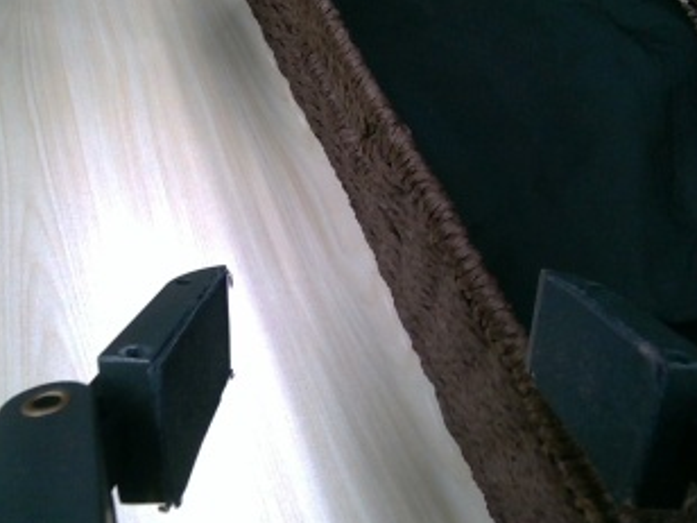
Any table in view? Answer yes or no.
Answer:
yes
Out of pixel (661, 367) and pixel (539, 148), which is closer in?
Answer:
pixel (661, 367)
Pixel (268, 71) — depth, in cm?
Answer:
approximately 32.0 cm
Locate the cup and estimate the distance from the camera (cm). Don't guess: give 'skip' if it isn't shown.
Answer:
skip
